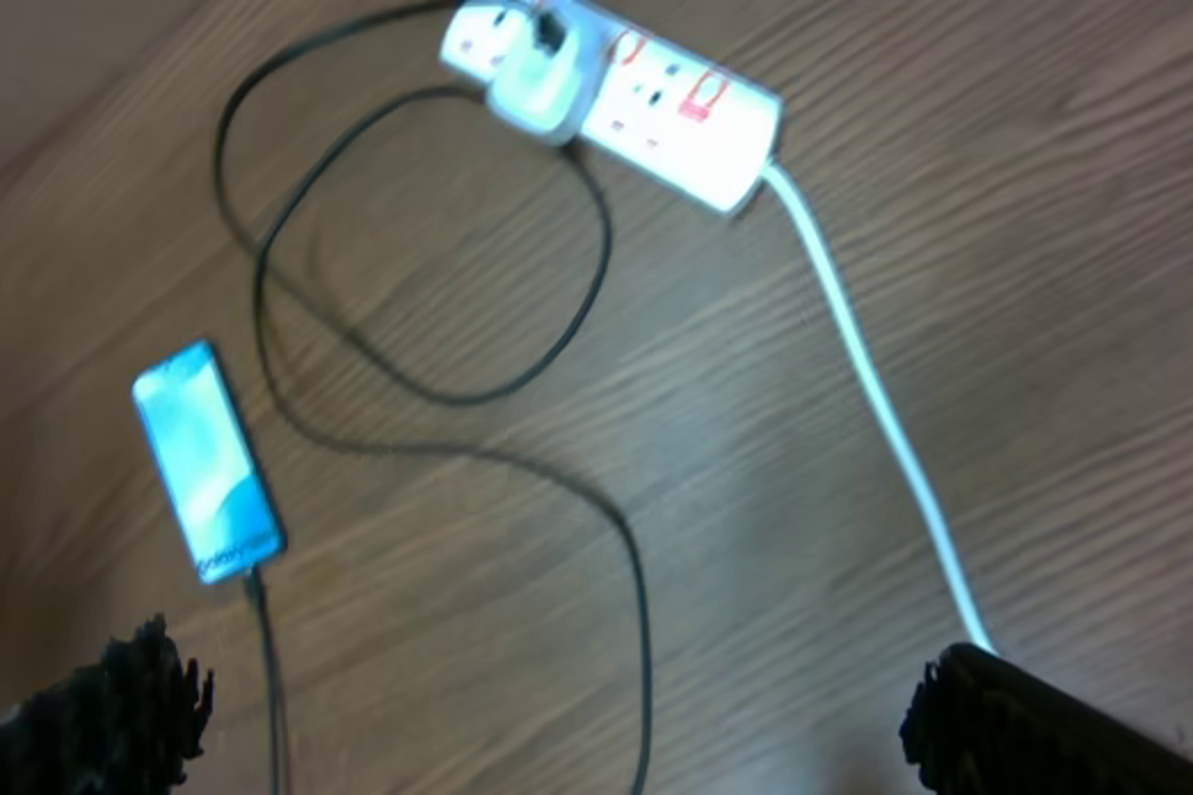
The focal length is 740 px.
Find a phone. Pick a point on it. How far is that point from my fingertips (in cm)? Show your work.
Where the fingertips would meet: pixel (572, 680), depth ≈ 9.5 cm
Phone: pixel (181, 396), depth ≈ 51.4 cm
Ahead = object depth - fingertip depth = 51.4 - 9.5 = 41.9 cm
Right of the fingertips ≈ -27.3 cm
Down from the fingertips ≈ -4.3 cm
Total distance = √(ahead² + right² + down²) = √(41.9² + (-27.3)² + (-4.3)²) = 50.2 cm
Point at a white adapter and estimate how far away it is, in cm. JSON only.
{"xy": [679, 115], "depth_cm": 40.0}
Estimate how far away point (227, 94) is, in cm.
51.2
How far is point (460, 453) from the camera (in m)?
0.466
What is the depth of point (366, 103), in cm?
48.2
